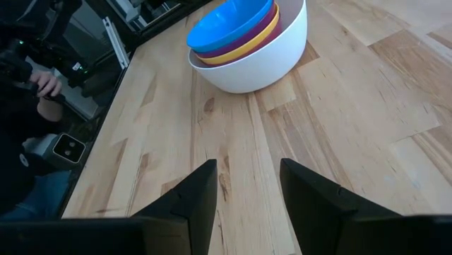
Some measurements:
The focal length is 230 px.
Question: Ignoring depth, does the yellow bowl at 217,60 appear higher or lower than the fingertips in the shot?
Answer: Higher.

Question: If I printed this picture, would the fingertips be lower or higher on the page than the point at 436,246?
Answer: Higher.

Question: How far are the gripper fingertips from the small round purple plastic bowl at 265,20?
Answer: 18.4 cm.

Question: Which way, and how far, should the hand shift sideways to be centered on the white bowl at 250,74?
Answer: 1.3 cm to the right.

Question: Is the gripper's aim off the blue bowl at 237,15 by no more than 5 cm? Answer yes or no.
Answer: No.

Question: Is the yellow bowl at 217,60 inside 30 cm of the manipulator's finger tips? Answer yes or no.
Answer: Yes.

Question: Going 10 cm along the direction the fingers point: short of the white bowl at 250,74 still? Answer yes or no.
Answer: Yes.

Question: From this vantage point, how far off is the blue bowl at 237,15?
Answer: 31.8 cm.

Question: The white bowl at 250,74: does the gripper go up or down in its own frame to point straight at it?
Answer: Up.

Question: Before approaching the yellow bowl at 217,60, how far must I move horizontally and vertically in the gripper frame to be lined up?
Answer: 2.3 cm to the left, then 3.6 cm up.

